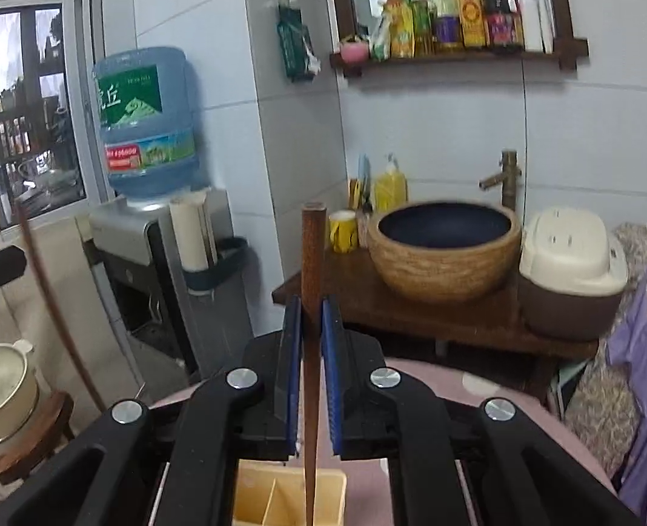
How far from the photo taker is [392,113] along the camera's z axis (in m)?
1.072

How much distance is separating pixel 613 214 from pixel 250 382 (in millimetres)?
1168

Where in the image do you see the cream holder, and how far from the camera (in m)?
(289,515), 0.349 m

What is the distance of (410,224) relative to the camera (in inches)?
39.49

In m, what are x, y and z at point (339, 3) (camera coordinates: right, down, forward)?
(0.058, -0.801, 0.957)

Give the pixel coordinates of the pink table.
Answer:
(432, 382)

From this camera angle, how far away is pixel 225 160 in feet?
3.131

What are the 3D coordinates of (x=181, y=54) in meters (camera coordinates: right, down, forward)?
(-0.367, -0.528, 0.800)

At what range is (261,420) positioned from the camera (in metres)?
0.075

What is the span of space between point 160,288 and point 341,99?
2.645 ft

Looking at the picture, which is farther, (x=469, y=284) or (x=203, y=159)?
(x=203, y=159)

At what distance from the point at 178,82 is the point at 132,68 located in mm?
136

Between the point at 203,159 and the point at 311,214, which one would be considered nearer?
the point at 311,214

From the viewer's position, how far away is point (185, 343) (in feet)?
3.143

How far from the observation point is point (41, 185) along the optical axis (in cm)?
86.6

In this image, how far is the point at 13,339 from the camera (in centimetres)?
76.6

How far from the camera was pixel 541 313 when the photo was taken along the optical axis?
616 mm

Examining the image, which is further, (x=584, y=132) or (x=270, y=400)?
(x=584, y=132)

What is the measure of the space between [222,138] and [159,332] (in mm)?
636
